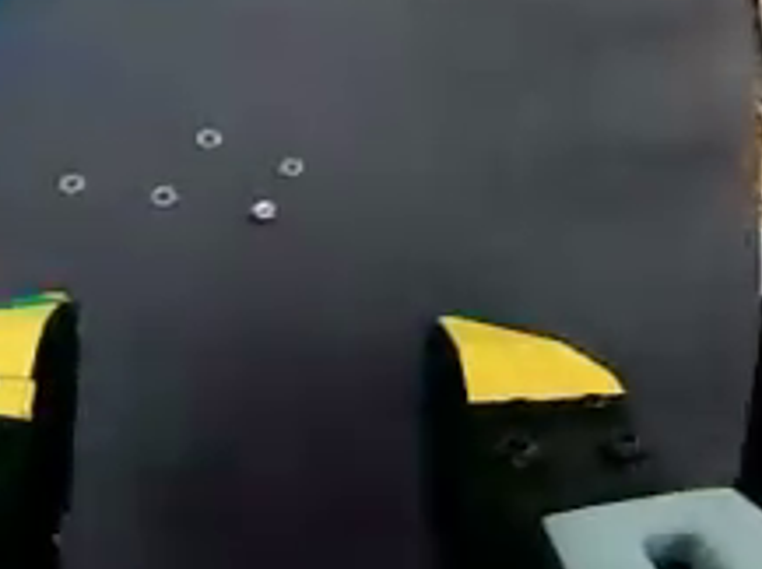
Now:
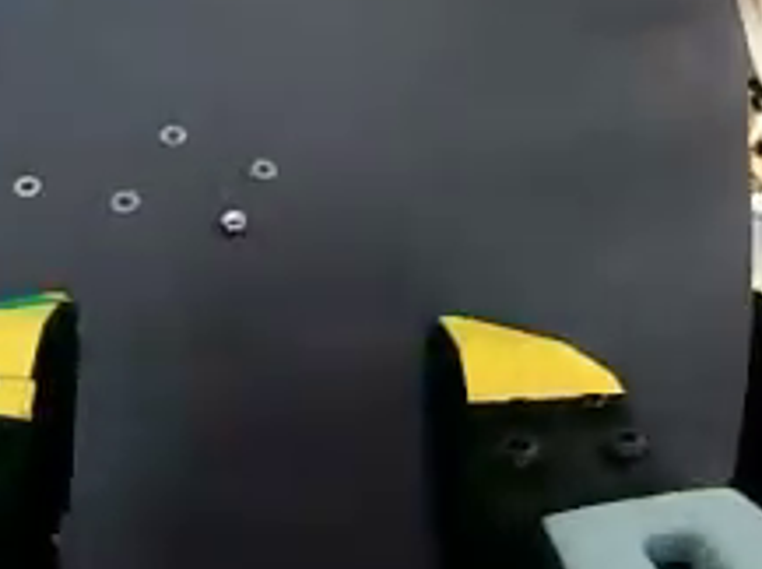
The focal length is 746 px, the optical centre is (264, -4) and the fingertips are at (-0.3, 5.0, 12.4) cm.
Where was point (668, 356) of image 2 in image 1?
[672, 359]
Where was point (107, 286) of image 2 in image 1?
[119, 288]
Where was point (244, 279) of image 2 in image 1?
[259, 280]
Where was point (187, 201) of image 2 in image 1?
[220, 199]
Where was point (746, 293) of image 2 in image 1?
[754, 296]
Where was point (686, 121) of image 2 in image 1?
[686, 130]
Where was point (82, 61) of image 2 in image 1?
[121, 77]
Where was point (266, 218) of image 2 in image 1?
[291, 212]
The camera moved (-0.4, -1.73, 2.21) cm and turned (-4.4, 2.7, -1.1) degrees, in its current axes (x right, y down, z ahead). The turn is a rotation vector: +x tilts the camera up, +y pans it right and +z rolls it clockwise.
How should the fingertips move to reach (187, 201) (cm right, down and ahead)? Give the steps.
In image 1: (220, 199)
Lens distortion: small
Corrected for the turn = (220, 199) rotated by (4.4, -2.7, 1.1) degrees = (182, 138)
Parallax in y = 138 - 201 = -63 px
Pixels from centre = 138 - (-4) = 142 px
Depth = (focal length * move down - pixels from centre * move ahead) / parallax = (746 * (-1.73) - 142 * 2.21) / (-63) = (-1290.58 - 313.82) / (-63) = -1604.4 / (-63) = 25.5 cm
Right of the camera: about -2.7 cm
Down from the camera: about 7.2 cm
From the fingertips = (right, down, depth) - fingertips = (-2.7, 7.2, 25.5) - (-0.3, 5.0, 12.4) = (-2.4, 2.2, 13.1) cm
Would closing now pinch that exact spot? no
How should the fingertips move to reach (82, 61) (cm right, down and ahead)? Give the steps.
In image 1: (121, 77)
Lens distortion: small
Corrected for the turn = (121, 77) rotated by (4.4, -2.7, 1.1) degrees = (84, 17)
Parallax in y = 17 - 61 = -44 px
Pixels from centre = 17 - (-4) = 21 px
Depth = (focal length * move down - pixels from centre * move ahead) / parallax = (746 * (-1.73) - 21 * 2.21) / (-44) = (-1290.58 - 46.41) / (-44) = -1336.99 / (-44) = 30.4 cm
Right of the camera: about -7.6 cm
Down from the camera: about 2.7 cm
From the fingertips = (right, down, depth) - fingertips = (-7.6, 2.7, 30.4) - (-0.3, 5.0, 12.4) = (-7.3, -2.3, 18.0) cm
Would closing now pinch that exact spot? no
